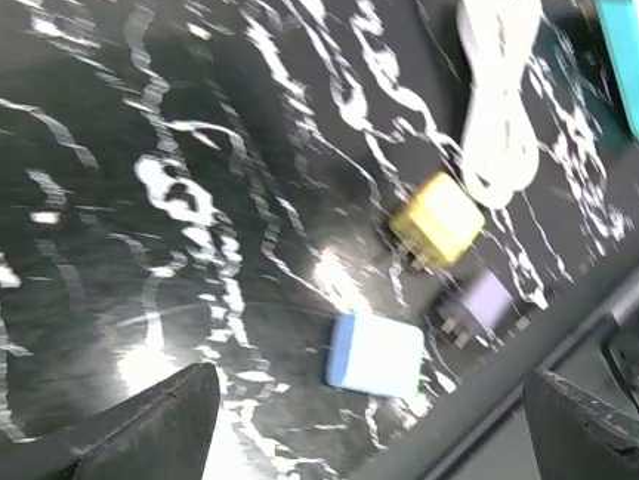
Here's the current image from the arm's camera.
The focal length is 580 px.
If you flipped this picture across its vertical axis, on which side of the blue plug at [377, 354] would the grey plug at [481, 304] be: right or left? left
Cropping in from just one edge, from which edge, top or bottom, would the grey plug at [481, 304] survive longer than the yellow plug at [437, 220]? top
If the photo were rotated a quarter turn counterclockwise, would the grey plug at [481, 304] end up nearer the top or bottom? top
